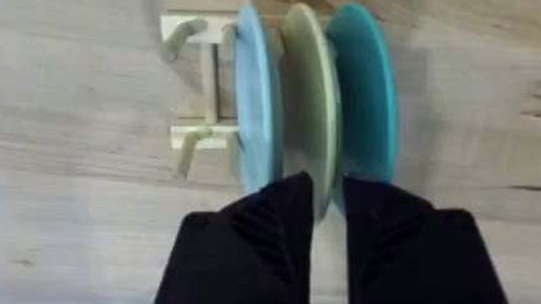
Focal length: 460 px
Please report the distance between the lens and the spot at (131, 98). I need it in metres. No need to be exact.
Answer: approx. 0.30 m
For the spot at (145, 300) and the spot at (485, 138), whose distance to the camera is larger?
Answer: the spot at (145, 300)
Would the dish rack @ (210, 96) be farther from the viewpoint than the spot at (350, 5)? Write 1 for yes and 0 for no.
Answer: 1
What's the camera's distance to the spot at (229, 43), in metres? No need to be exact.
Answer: approx. 0.27 m
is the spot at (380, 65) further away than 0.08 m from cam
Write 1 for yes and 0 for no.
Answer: 1
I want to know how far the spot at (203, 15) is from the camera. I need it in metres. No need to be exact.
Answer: approx. 0.27 m
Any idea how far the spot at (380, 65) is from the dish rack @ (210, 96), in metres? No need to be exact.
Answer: approx. 0.13 m
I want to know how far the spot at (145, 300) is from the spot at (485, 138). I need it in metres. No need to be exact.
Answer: approx. 0.29 m
